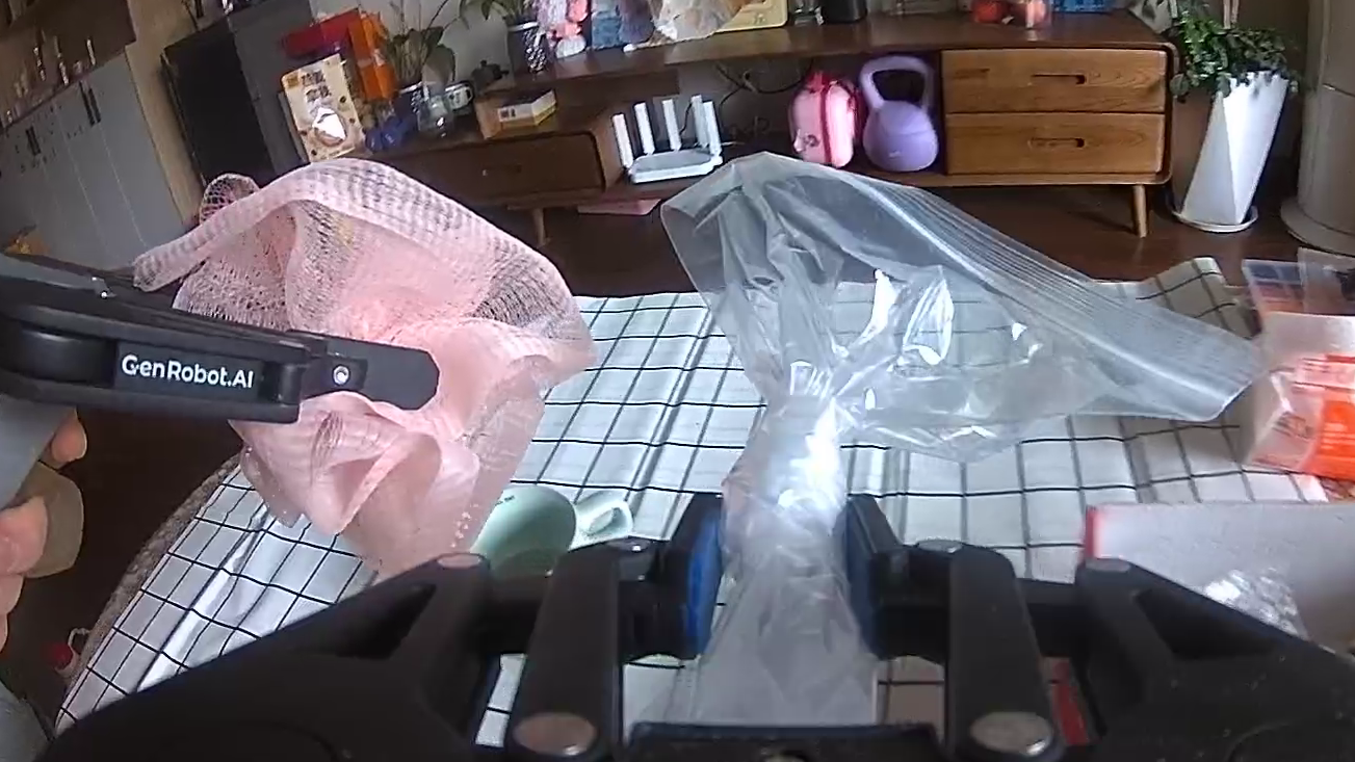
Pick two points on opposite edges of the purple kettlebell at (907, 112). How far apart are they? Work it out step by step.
Physical size ≈ 14.4 cm
Edge pixels: (866, 115), (931, 111)
Size in pixels = √((931 − 866)² + (115 − 111)²) = 65 px
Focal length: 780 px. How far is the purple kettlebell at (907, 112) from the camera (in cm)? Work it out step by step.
Distance = focal length × physical size ÷ size in pixels = 780 × 14.4 ÷ 65 = 172.8 cm
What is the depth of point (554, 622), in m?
0.08
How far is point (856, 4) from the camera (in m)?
1.73
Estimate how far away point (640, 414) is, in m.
0.58
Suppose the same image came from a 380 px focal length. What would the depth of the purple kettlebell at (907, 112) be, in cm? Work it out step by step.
Distance = focal length × physical size ÷ size in pixels = 380 × 14.4 ÷ 65 = 84.2 cm
